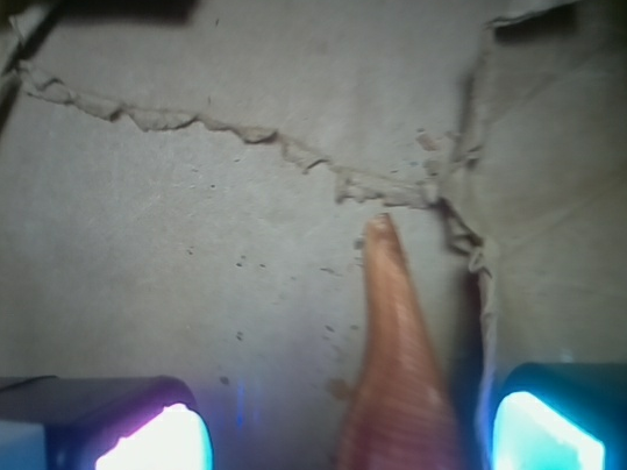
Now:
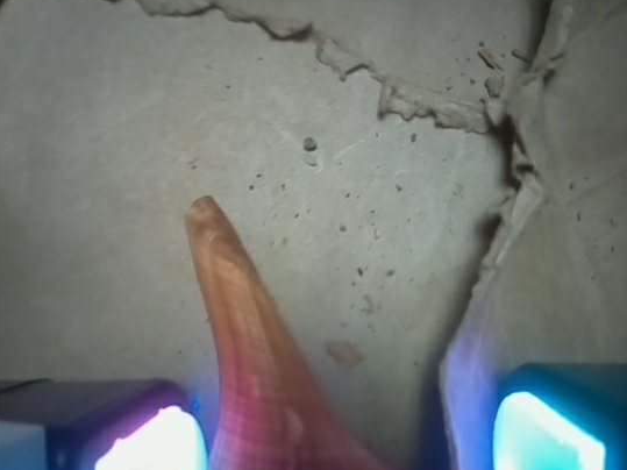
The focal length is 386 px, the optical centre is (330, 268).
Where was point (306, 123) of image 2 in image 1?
[278, 211]
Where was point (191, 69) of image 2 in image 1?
[182, 174]
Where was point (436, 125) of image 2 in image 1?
[384, 204]
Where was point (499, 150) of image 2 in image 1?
[438, 222]
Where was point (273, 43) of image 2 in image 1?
[247, 146]
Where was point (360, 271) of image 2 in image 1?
[329, 328]
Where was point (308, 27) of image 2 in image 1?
[275, 133]
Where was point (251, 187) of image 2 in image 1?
[238, 267]
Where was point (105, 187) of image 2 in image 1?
[121, 276]
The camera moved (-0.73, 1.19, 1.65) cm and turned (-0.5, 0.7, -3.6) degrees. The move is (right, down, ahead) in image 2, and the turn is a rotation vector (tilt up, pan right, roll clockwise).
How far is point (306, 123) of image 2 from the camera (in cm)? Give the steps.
Match in image 1: (278, 211)
Lens distortion: small
Without the rotation = (278, 211) rotated by (0.5, -0.7, 3.6) degrees = (277, 204)
Parallax in y = 204 - 123 = 81 px
Pixels from centre = 204 - 268 = -64 px
Depth = (focal length * move down - pixels from centre * move ahead) / parallax = (386 * 1.19 - (-64) * 1.65) / 81 = (459.34 - (-105.6)) / 81 = 564.94 / 81 = 7.0 cm
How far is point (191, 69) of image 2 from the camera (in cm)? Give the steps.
Match in image 1: (182, 174)
Lens distortion: too large to triangulate
Depth ~ 6.6 cm
